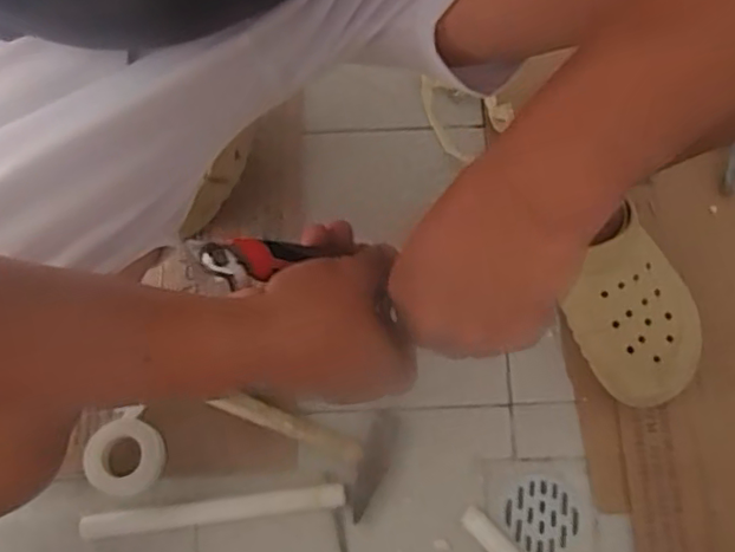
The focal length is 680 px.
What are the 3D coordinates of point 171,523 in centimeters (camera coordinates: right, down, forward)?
(-17.8, 22.5, 63.6)

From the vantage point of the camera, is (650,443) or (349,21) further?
(650,443)

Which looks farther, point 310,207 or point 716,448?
point 310,207

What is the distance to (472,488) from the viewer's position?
63.6 cm

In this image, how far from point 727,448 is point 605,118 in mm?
501

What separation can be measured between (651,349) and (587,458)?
0.397 feet

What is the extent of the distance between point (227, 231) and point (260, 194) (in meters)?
0.052

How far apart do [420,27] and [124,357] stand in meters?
0.249

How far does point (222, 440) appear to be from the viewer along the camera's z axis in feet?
2.141

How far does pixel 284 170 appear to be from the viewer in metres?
0.738

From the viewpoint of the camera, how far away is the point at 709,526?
61.3cm

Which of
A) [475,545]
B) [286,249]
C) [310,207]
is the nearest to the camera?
[286,249]

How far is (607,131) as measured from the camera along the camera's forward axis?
25.2 cm

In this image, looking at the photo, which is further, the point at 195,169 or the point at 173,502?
the point at 173,502

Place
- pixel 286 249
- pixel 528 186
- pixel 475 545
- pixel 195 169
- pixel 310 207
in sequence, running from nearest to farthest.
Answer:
pixel 528 186 → pixel 286 249 → pixel 195 169 → pixel 475 545 → pixel 310 207

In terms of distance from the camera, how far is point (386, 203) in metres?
0.735

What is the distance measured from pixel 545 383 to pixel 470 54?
0.371 metres

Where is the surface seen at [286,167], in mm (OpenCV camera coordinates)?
(-87, -118, 740)

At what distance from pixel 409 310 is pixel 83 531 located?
45.0 cm

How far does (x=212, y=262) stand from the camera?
35.9 cm

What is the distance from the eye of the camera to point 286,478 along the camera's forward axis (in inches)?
25.18

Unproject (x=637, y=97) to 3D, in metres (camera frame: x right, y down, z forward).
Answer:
(0.098, -0.065, 0.243)

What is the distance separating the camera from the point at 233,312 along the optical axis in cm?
29.9
